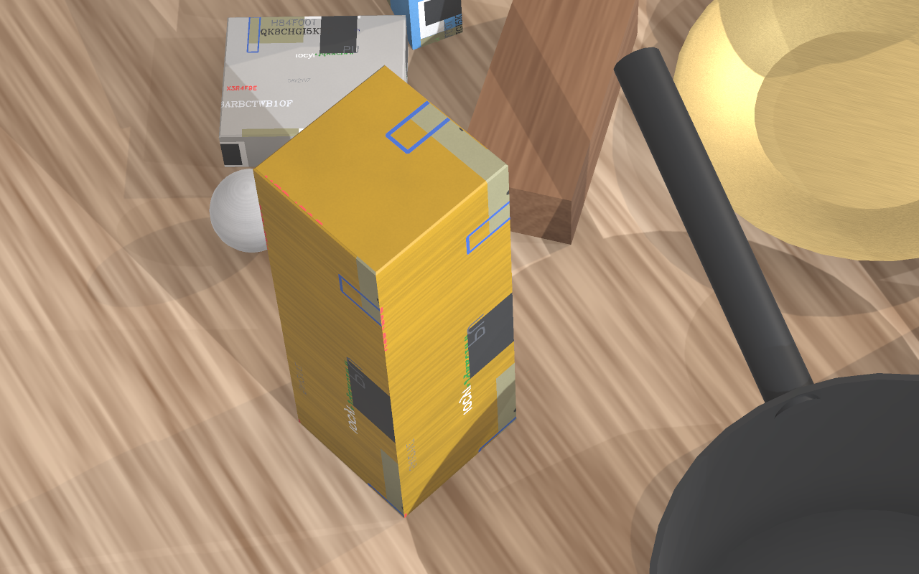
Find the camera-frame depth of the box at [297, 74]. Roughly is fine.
1.2 metres.
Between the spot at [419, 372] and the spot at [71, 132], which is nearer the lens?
The spot at [419, 372].
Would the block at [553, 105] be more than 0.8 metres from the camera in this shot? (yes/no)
Yes.
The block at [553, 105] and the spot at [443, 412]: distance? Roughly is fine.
0.2 metres.
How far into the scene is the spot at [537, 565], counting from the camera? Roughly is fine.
1.1 metres.
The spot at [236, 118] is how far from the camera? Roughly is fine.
1.2 metres.
